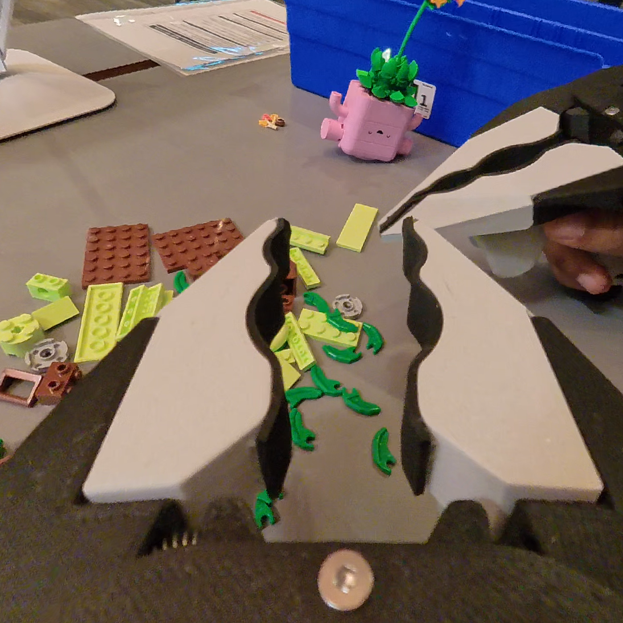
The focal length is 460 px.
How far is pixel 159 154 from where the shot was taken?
34.4 cm

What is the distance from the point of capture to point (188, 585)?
2.14 inches

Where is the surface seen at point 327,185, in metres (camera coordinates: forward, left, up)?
(0.331, -0.014, 0.096)

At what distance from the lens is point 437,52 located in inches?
13.37

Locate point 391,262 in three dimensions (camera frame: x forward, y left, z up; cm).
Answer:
(27.7, -5.1, 3.3)

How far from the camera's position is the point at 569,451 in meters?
0.067

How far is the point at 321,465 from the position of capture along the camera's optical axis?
0.191 metres

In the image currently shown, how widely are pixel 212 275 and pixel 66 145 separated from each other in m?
0.301

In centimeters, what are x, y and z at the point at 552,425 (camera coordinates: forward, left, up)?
(7.1, -3.8, -1.7)

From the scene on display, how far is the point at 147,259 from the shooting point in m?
0.261

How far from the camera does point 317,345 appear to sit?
0.759ft

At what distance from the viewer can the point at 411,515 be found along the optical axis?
0.179 meters

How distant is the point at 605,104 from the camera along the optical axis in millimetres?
185

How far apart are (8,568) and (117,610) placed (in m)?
0.018
